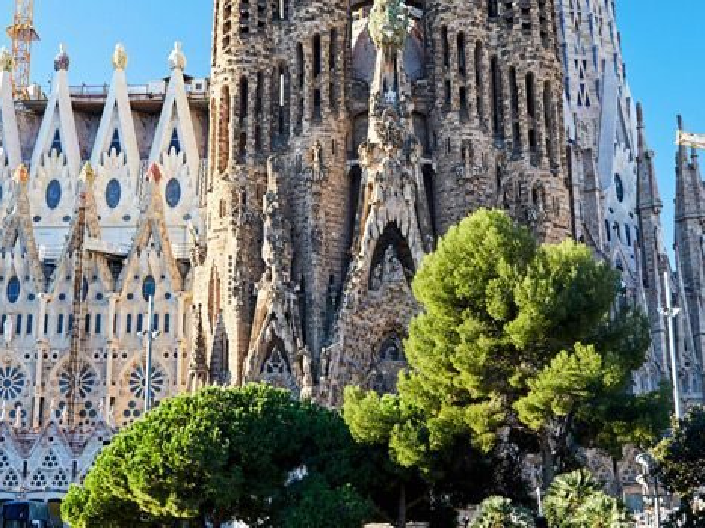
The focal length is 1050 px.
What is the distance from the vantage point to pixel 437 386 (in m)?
23.4

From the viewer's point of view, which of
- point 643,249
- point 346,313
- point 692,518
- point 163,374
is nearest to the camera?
point 692,518

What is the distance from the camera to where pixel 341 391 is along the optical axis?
32842 millimetres

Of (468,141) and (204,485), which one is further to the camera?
(468,141)

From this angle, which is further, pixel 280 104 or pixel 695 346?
pixel 695 346

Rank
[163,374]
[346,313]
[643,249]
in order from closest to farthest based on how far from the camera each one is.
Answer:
[346,313] < [163,374] < [643,249]

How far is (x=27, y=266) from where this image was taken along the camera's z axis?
43757mm

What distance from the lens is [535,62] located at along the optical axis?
37624 millimetres

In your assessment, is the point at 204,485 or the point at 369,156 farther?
the point at 369,156

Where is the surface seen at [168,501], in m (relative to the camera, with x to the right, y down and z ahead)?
(-3.92, 5.06, 22.32)

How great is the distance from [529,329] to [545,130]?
16.6m

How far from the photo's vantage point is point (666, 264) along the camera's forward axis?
48922 mm

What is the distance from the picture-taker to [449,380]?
2325 cm

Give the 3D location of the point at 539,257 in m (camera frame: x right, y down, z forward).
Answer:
(4.14, -0.15, 23.31)

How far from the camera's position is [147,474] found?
2235cm

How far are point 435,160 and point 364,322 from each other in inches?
263

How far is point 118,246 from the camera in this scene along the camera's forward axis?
47173mm

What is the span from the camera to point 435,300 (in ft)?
77.8

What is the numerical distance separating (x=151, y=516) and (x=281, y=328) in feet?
35.8

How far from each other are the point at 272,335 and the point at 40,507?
9405 millimetres

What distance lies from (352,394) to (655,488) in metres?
7.09

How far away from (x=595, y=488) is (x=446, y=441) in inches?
146

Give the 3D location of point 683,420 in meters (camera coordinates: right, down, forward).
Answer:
(7.26, 3.43, 23.21)
